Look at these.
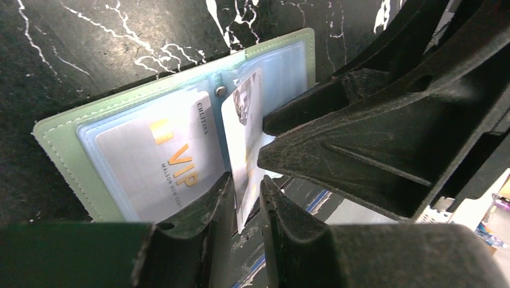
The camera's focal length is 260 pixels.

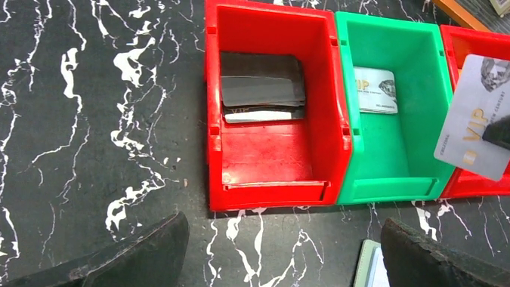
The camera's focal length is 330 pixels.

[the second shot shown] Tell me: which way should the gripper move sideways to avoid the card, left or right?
left
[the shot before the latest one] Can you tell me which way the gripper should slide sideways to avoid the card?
right
